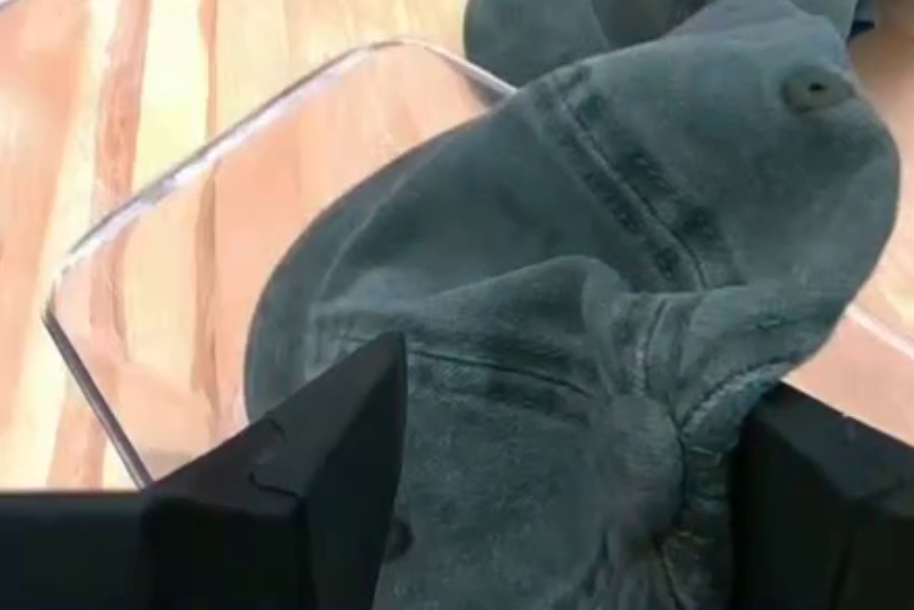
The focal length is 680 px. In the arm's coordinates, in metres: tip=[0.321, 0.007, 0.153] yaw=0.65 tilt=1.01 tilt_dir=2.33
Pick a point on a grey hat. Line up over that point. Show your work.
Grey hat: at (613, 248)
Going straight down, the gripper lands at: (525, 358)
Offset right in the image ≈ 0.017 m
Offset up in the image ≈ 0.020 m
Image right, in the arm's axes = (cos(yaw), sin(yaw)) = (cos(0.65), sin(0.65)) = (0.796, 0.605)
Image up, in the arm's axes = (-sin(yaw), cos(yaw)) = (-0.605, 0.796)
Move = offset right · image right + offset up · image up = 0.017 · (0.796, 0.605) + 0.020 · (-0.605, 0.796) = (0.001, 0.026) m
New position = tip + move = (0.321, 0.007) + (0.001, 0.026) = (0.322, 0.033) m
Distance to move = √(0.001² + 0.026²) = 0.026 m
Lined up before moving (within 0.02 m)? 0.026 ≥ 0.02, so no
